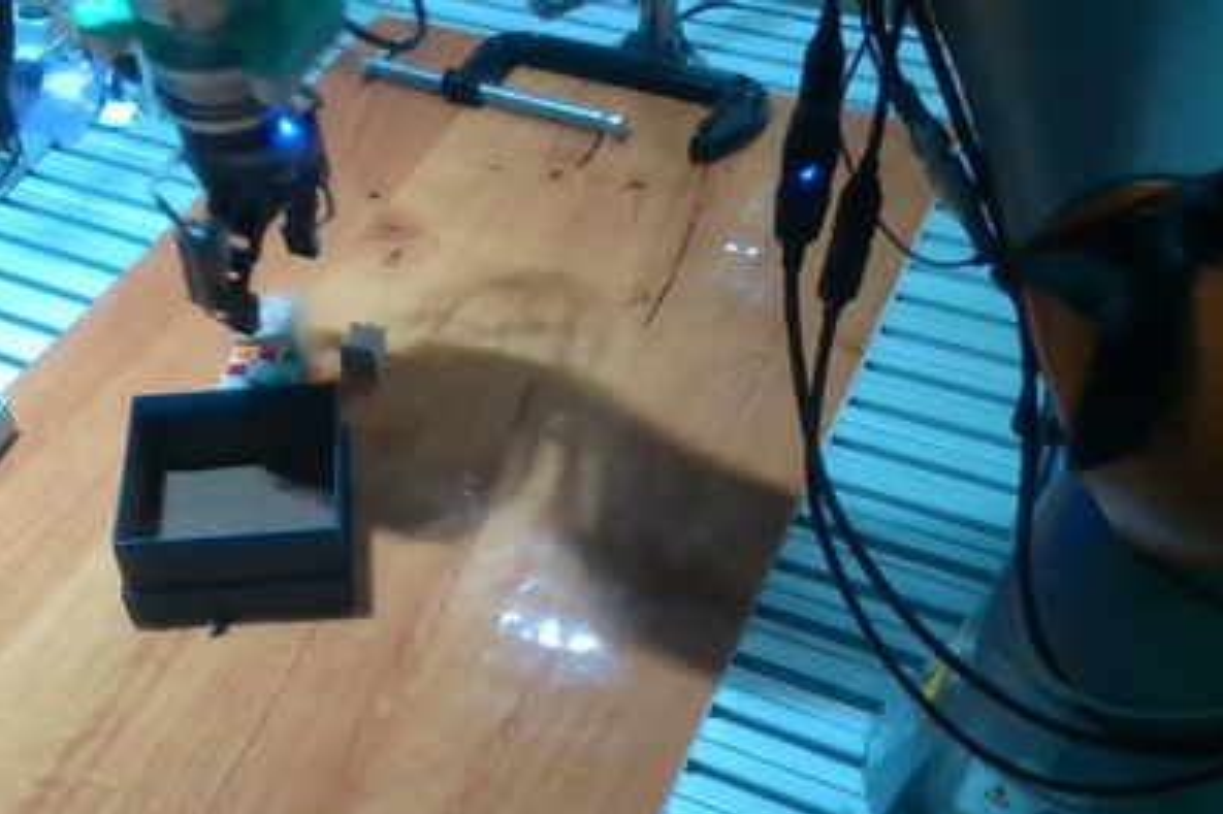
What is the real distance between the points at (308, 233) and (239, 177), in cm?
12.8
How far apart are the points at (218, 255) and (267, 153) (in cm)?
7.1
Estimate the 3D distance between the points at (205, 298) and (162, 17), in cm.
19.3
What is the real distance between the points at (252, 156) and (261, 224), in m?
0.06
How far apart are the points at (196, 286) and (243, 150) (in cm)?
10.0
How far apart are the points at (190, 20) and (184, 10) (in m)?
0.007
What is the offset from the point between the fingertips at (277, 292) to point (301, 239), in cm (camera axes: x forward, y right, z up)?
0.9, 1.7, 3.9
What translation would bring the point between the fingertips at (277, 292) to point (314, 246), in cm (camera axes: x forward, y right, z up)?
0.7, 2.5, 3.4
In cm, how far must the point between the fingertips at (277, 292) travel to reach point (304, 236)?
4.5
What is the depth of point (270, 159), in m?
0.87
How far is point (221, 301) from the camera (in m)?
0.92
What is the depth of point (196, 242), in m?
0.89
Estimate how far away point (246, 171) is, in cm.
87.2
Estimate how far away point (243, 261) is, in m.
0.93
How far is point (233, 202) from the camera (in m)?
0.89
